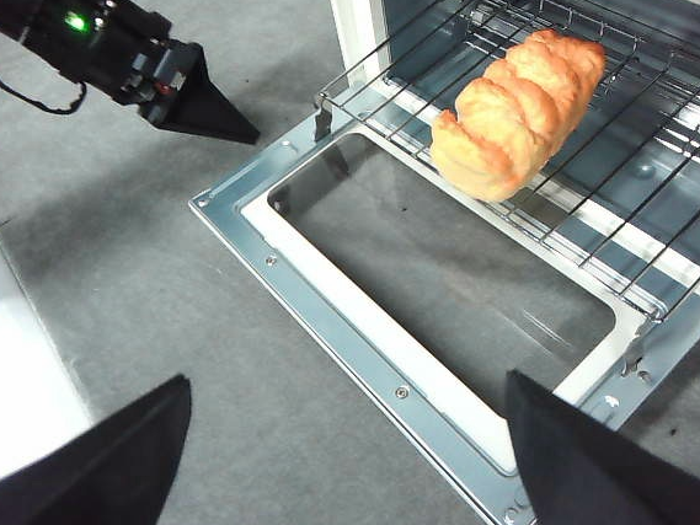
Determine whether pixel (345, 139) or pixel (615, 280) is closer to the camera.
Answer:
pixel (615, 280)
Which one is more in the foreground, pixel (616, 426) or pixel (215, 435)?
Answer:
pixel (616, 426)
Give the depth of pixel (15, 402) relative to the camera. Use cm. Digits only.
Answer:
37.4
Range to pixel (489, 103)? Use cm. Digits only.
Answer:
28.4
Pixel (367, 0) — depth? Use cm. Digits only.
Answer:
36.3
